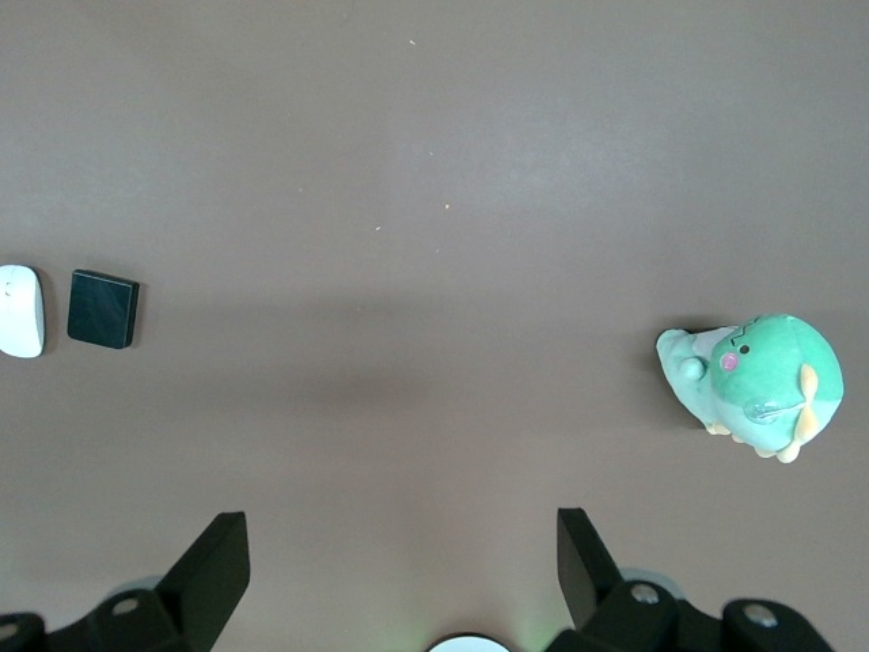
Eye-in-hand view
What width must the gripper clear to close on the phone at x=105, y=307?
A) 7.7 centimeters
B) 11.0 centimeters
A
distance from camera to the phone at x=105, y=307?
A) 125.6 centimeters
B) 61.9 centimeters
B
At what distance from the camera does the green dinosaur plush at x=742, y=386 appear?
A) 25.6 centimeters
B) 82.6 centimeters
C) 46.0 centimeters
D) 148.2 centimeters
C
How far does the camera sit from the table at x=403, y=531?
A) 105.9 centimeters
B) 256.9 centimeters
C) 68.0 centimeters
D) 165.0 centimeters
C
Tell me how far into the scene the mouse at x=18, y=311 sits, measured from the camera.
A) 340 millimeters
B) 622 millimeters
B
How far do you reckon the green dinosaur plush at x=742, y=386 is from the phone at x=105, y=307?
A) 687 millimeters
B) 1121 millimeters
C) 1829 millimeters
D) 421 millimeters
A
